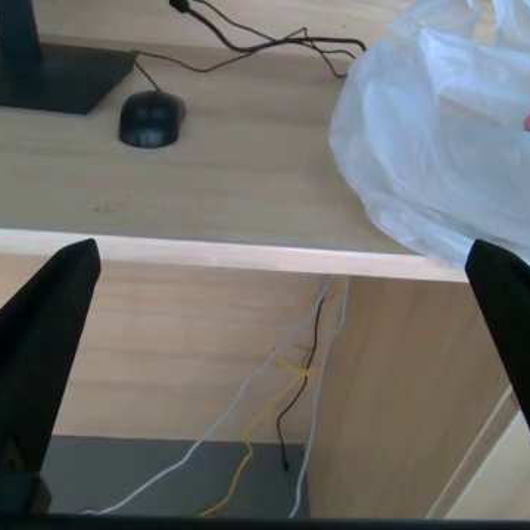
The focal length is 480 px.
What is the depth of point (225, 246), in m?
0.273
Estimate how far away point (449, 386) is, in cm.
49.3
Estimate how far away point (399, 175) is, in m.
0.291
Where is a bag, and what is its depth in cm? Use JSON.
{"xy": [505, 145], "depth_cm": 25.0}
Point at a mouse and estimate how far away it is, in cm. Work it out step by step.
Location: (155, 109)
Opposite edges: (119, 119), (183, 119)
Size in pixels = 183 − 119 = 64 px
Actual size ≈ 5.2 cm
Distance from the camera = focal length × actual size ÷ size in pixels = 480 × 5.2 ÷ 64 = 39.0 cm
